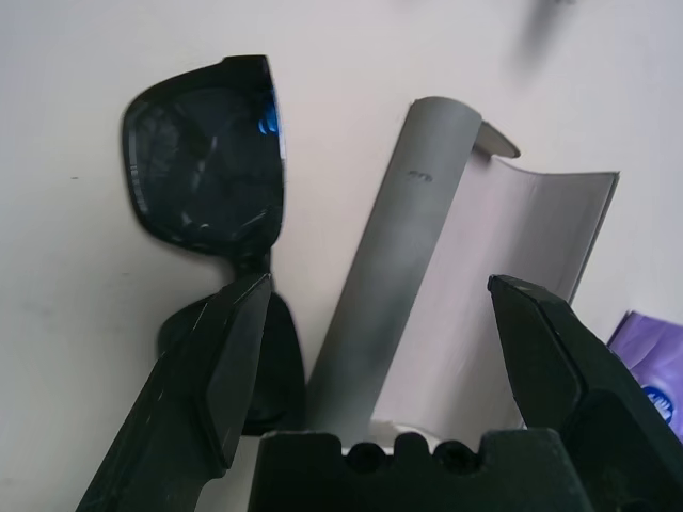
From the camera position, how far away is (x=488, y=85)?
0.21m

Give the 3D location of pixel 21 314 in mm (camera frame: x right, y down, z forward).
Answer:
(-102, 19, 134)

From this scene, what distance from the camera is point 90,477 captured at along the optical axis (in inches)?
6.09

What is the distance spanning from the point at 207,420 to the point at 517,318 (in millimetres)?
77

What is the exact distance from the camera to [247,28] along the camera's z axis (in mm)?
149

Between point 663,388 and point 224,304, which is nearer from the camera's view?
point 224,304

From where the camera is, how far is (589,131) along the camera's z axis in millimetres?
251

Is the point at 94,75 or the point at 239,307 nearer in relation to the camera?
the point at 239,307

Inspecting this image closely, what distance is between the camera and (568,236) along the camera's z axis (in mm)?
201

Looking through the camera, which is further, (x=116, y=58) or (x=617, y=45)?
(x=617, y=45)

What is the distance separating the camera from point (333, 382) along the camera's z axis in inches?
7.22

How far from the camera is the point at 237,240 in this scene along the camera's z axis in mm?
149

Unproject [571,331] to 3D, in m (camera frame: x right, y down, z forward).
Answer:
(0.050, 0.016, 0.090)

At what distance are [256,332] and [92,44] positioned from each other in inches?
4.03

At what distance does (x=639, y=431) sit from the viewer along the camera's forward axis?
0.220 ft

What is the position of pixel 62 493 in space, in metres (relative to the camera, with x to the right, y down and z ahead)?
(-0.100, 0.087, 0.151)

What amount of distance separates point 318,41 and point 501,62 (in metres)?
0.10

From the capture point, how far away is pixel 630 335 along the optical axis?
0.990ft

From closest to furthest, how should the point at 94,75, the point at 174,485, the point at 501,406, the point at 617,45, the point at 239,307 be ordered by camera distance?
the point at 174,485 → the point at 239,307 → the point at 94,75 → the point at 501,406 → the point at 617,45

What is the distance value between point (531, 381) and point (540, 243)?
0.14 metres

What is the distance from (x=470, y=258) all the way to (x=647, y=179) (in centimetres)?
17.0

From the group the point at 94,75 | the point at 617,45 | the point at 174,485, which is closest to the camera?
the point at 174,485

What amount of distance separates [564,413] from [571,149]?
212 mm
